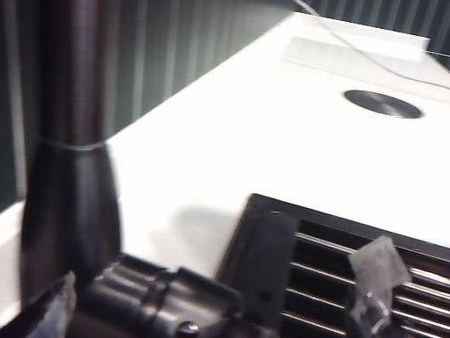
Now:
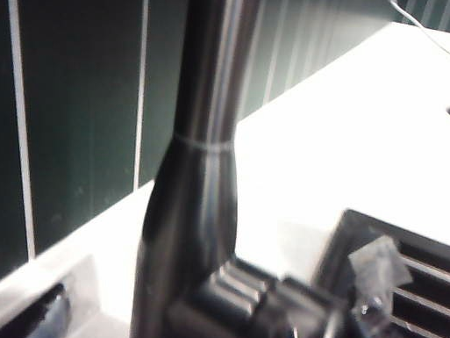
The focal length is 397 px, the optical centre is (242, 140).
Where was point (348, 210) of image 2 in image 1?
[253, 194]
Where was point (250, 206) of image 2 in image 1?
[157, 202]
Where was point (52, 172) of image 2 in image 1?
out of view
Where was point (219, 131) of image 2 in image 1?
[89, 131]
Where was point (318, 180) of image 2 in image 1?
[225, 169]
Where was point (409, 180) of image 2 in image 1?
[308, 161]
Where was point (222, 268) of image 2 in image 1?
[108, 266]
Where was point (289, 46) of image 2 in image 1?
[187, 39]
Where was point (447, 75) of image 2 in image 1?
[343, 61]
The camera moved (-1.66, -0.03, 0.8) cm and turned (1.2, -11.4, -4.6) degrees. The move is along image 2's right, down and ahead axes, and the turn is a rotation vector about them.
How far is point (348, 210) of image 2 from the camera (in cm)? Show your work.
Match in image 1: (253, 194)
Lens distortion: small
Corrected for the turn = (253, 194) rotated by (-1.2, 11.4, 4.6) degrees = (329, 208)
Parallax in x = 329 − 348 = -19 px
Pixels from centre = 329 − 242 = 87 px
Depth = (focal length × move right − pixels from centre × move ahead) ÷ parallax = (397 × (-1.66) − 87 × 0.8) ÷ (-19) = (-659.02 − 69.6) ÷ (-19) = -728.62 ÷ (-19) = 38.3 cm
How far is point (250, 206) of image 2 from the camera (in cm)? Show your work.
Match in image 1: (157, 202)
Lens distortion: small
Corrected for the turn = (157, 202) rotated by (-1.2, 11.4, 4.6) degrees = (232, 205)
Parallax in x = 232 − 250 = -18 px
Pixels from centre = 232 − 242 = -10 px
Depth = (focal length × move right − pixels from centre × move ahead) ÷ parallax = (397 × (-1.66) − (-10) × 0.8) ÷ (-18) = (-659.02 − (-8)) ÷ (-18) = -651.02 ÷ (-18) = 36.2 cm
